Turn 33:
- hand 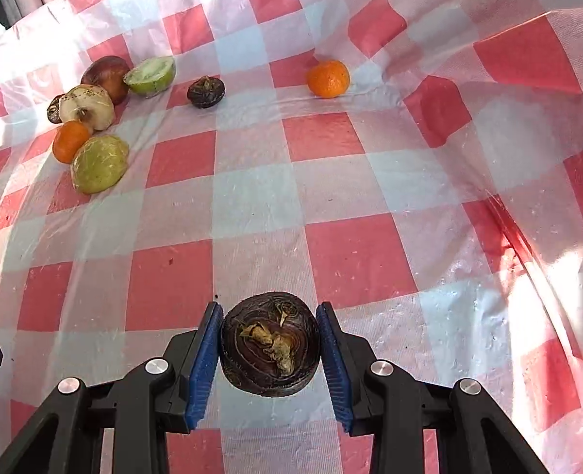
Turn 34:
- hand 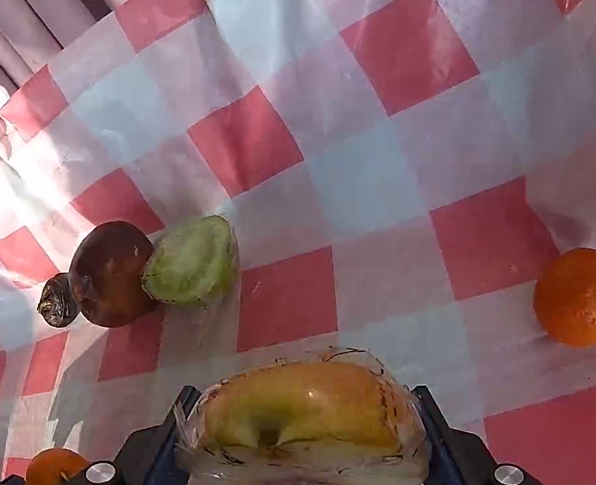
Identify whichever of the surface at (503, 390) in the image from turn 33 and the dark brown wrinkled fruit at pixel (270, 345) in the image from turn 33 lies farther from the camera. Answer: the surface at (503, 390) in the image from turn 33
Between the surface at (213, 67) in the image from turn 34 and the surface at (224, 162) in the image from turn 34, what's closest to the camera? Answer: the surface at (213, 67) in the image from turn 34
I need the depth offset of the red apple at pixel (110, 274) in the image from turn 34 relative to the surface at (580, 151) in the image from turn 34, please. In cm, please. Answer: around 8.3 cm
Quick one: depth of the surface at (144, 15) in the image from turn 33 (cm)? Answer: around 25.4 cm
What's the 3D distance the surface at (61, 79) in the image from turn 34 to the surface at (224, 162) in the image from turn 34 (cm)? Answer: around 12.1 cm
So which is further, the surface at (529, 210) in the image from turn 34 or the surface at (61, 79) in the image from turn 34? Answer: the surface at (61, 79) in the image from turn 34
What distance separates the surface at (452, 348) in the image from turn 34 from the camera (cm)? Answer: around 16.1 cm
